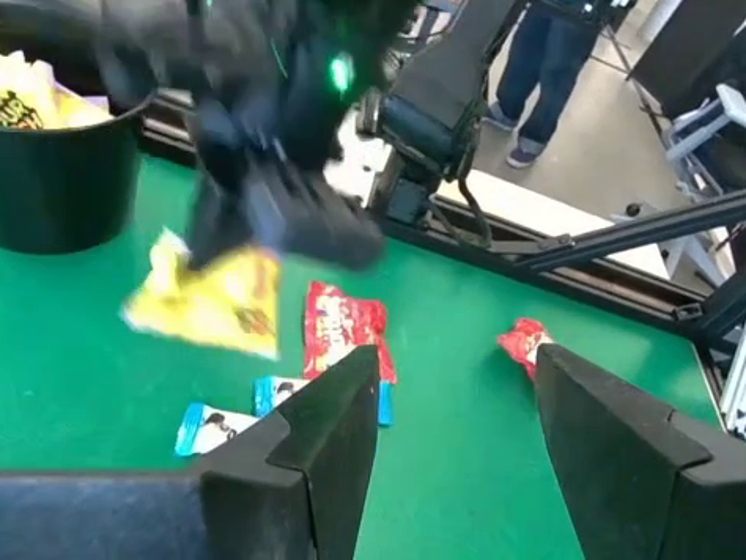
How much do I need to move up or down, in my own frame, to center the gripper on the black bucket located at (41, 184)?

Up 0.2 inches.

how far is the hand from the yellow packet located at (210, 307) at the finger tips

8.0 inches.

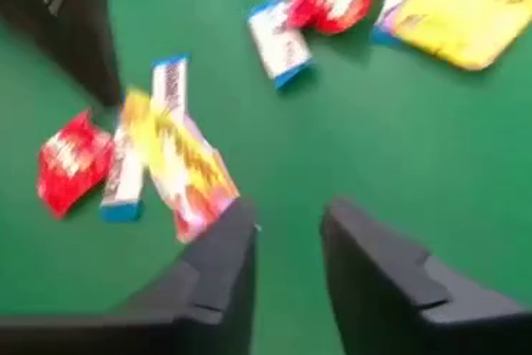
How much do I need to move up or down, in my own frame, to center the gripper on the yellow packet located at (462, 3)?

Up 1.2 inches.

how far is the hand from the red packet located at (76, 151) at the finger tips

12.2 inches.

